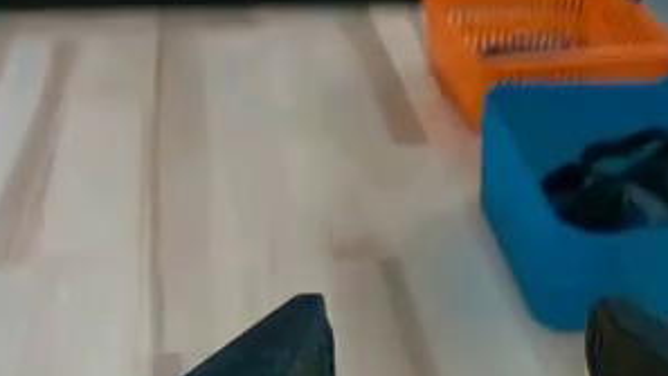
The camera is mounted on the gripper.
- Does the point at <10, 185> appear deeper in the image than the point at <561, 251>?
- Yep.
- How far off is the point at <466, 374> from whoever took this picture? Reply in plain English.
- I'd say 31.2 centimeters.
- How far would I have to move to get from the point at <10, 203> to the point at <10, 185> in a straight line? Reply in plain English.
- 1.6 centimeters or so.
- Report the depth difference of the point at <10, 203> with respect to the point at <358, 314>. Reply in plain English.
- My estimate is 5.5 centimeters.
